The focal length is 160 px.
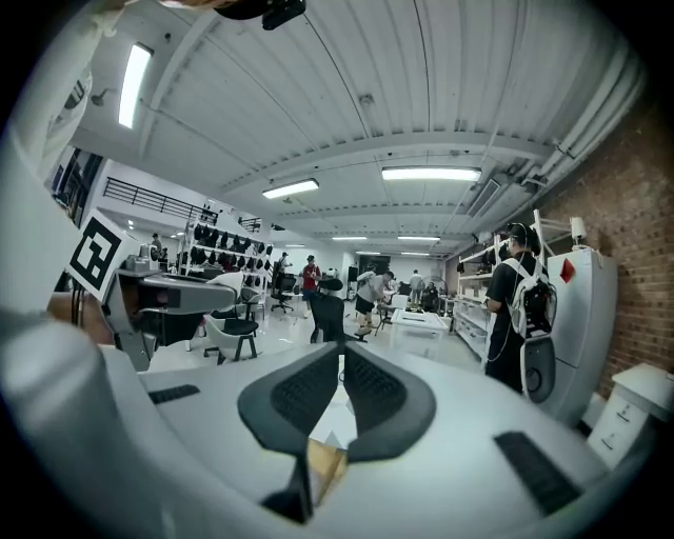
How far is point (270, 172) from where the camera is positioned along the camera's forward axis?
2255 millimetres

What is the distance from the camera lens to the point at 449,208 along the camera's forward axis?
2.853 meters

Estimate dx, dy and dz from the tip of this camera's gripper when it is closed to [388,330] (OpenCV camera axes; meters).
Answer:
(1.088, 1.478, 3.449)

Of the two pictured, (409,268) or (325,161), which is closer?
(325,161)

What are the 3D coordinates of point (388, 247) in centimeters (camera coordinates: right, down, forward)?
(139.8, -55.1, 476.8)

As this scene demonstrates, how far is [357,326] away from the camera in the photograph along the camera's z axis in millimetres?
3640

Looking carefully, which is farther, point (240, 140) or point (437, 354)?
point (240, 140)

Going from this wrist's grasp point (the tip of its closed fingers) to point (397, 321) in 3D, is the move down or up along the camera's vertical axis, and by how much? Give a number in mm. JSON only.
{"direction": "down", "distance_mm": 536}

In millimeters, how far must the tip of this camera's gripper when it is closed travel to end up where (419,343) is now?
1741

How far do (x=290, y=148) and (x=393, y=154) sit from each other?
56.32 inches

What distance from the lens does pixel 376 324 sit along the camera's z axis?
154.59 inches

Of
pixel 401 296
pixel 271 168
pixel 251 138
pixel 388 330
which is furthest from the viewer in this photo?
pixel 388 330

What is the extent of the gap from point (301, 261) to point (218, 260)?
8.654 feet

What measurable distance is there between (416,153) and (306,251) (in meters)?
3.972

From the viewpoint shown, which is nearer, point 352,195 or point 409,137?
point 409,137

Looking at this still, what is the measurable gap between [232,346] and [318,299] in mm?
880

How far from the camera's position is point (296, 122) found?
1431 mm

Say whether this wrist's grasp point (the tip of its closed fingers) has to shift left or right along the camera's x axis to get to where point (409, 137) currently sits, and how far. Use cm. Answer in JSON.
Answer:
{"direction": "right", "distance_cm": 74.4}

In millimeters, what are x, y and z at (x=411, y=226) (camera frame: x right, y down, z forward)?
(2037, -1158, 4441)

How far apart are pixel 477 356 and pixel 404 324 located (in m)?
2.012

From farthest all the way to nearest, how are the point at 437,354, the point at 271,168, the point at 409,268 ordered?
1. the point at 409,268
2. the point at 271,168
3. the point at 437,354

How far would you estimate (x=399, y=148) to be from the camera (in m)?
1.502

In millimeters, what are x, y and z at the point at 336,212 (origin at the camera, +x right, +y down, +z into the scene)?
(-156, -1364, 3911)

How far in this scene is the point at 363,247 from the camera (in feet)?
16.355

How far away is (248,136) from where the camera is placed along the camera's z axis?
62.21 inches

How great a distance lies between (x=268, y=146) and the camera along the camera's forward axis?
1.825 metres

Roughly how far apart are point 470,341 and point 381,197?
325.6 cm
